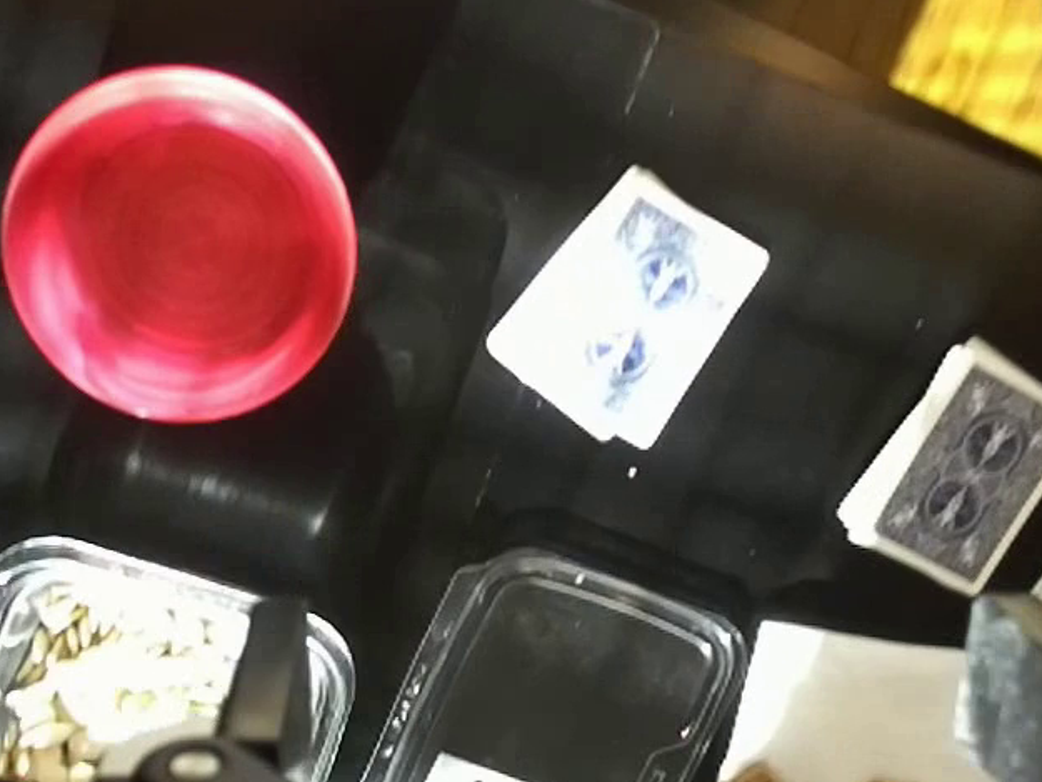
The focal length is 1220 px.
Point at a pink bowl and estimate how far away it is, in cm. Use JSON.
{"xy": [179, 245], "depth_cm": 47.1}
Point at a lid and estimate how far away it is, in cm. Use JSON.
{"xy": [592, 669], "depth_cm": 52.7}
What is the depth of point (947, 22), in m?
1.174
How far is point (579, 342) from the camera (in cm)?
49.0
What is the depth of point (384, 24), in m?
0.456
